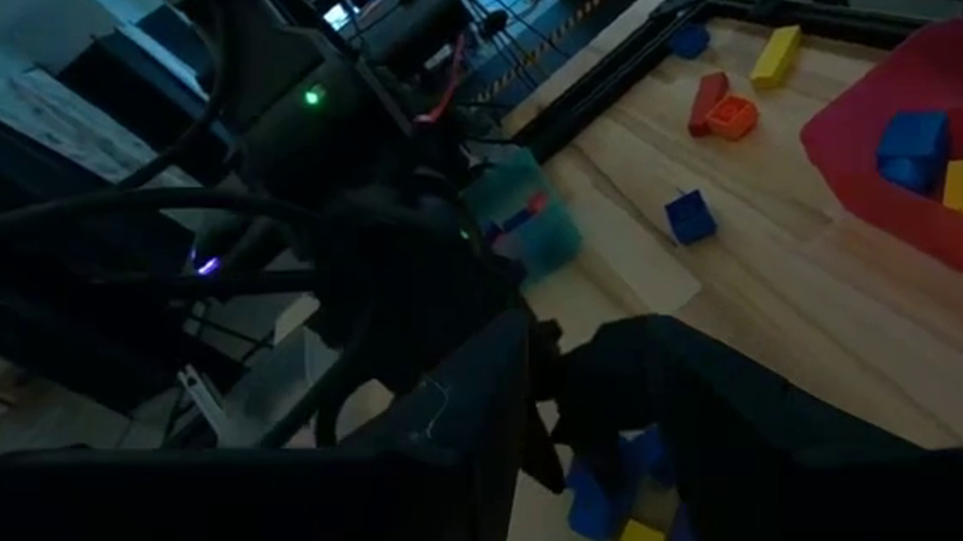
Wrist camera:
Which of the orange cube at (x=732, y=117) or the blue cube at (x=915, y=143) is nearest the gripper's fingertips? blue cube
